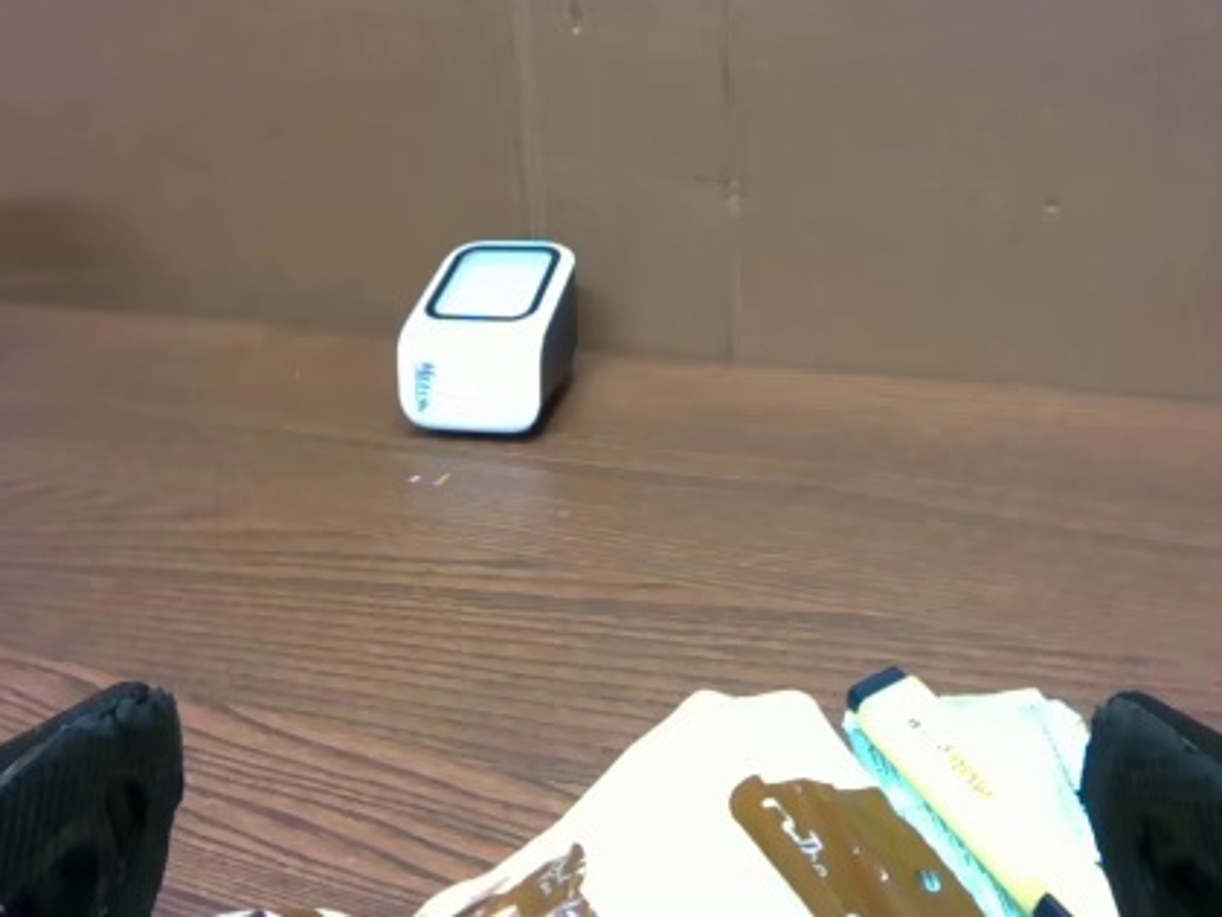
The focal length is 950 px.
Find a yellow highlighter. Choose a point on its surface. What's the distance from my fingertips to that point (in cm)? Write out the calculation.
Where the fingertips would meet: pixel (636, 736), depth ≈ 9.5 cm
Yellow highlighter: pixel (953, 776), depth ≈ 27.8 cm
Forward = object depth − fingertip depth = 27.8 − 9.5 = 18.3 cm
Right of the fingertips ≈ 9.4 cm
Down from the fingertips ≈ 8.0 cm
Distance = √(forward² + right² + down²) = √(18.3² + 9.4² + 8.0²) = 22.1 cm
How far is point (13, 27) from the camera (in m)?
0.769
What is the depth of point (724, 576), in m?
0.435
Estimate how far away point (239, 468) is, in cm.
55.0
